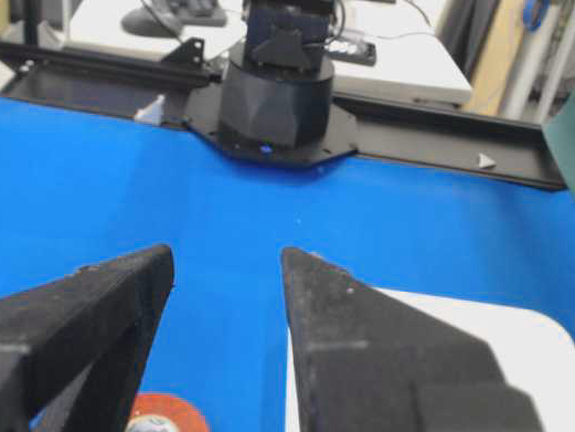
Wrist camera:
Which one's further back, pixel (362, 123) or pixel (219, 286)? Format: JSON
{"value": "pixel (362, 123)"}
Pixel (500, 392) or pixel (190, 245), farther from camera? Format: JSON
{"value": "pixel (190, 245)"}
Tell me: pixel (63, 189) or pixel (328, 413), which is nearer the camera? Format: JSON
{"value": "pixel (328, 413)"}
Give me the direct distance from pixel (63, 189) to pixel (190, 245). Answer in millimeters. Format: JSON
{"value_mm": 143}
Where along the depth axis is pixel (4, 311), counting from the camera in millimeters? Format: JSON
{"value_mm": 86}
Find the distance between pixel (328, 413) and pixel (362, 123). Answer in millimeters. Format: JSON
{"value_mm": 874}
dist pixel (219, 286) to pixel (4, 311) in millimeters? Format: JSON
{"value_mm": 513}
